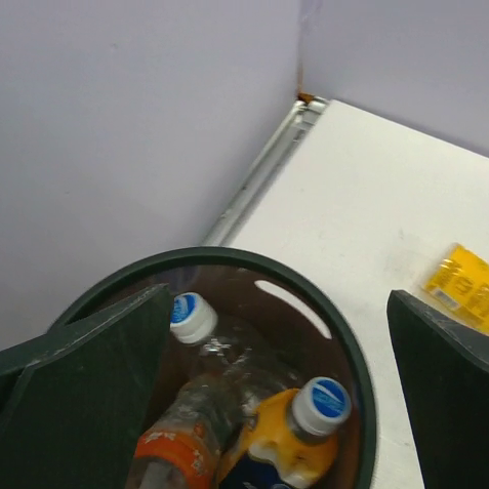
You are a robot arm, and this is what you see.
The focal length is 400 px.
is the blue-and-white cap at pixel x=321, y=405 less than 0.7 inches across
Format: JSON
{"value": false}
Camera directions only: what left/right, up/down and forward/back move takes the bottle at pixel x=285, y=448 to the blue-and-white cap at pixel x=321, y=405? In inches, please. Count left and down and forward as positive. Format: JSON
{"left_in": -0.8, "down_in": -1.2, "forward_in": -0.5}
